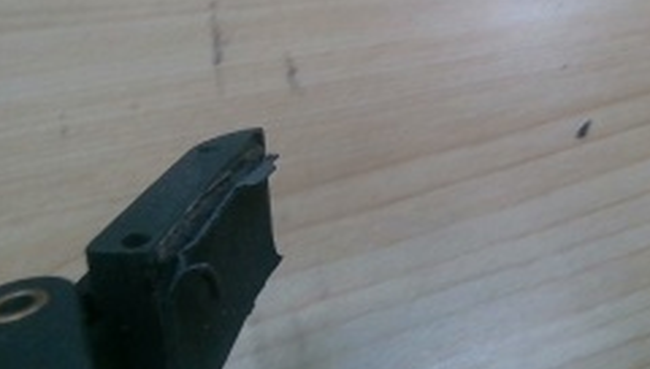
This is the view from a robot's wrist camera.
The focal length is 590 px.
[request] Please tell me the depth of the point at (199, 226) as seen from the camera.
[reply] 7.8 cm.
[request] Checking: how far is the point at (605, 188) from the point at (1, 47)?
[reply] My estimate is 18.3 cm.
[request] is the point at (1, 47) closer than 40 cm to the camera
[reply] yes
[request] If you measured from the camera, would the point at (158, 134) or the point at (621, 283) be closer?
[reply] The closer one is the point at (621, 283).
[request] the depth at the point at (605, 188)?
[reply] 14.9 cm from the camera.
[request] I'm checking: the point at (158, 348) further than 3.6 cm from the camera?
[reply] yes
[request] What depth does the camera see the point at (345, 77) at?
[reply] Around 17.7 cm.
